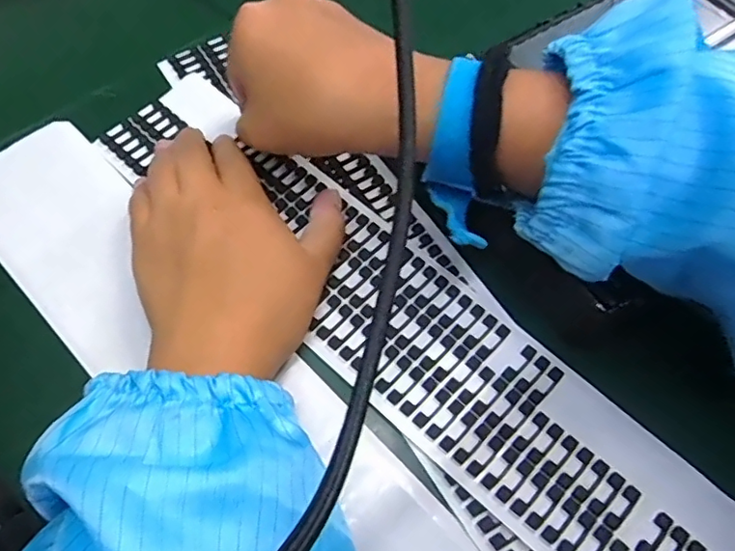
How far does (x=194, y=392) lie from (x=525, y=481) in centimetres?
13.5

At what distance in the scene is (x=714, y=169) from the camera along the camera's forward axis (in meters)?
0.19

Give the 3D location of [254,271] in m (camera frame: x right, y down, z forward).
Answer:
(-0.046, -0.001, 0.222)

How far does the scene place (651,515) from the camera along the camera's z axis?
224 millimetres

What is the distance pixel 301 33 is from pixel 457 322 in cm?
13.5

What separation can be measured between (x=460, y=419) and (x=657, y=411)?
0.274 ft

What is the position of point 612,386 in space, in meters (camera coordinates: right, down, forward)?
(0.103, 0.048, 0.252)

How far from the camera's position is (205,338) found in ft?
0.68

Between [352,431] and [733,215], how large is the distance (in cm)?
13.5

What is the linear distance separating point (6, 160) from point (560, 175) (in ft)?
0.85

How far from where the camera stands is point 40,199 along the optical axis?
0.26 meters

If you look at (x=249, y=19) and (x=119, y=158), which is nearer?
(x=249, y=19)

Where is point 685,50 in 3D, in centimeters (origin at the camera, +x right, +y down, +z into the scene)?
(9.7, -6.9, 19.5)

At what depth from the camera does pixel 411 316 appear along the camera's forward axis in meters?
0.26

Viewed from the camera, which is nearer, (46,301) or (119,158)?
(46,301)

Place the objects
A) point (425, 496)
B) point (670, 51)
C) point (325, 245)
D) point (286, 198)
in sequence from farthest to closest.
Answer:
point (286, 198) > point (325, 245) > point (425, 496) > point (670, 51)

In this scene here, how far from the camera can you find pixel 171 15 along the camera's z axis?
369 millimetres

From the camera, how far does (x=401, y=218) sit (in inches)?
7.16

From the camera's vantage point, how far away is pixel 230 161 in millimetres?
259

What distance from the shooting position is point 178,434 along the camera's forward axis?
0.17m

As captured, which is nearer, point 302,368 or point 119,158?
point 302,368

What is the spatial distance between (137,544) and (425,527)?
11.7 cm

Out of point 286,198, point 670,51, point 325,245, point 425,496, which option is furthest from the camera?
point 286,198
